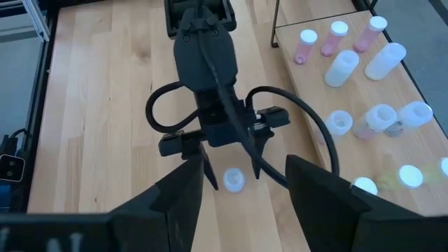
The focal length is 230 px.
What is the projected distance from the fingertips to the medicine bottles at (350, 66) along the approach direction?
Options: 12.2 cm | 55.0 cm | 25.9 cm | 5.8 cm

25.9 cm

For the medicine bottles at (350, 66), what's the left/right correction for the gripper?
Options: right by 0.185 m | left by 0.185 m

right by 0.185 m

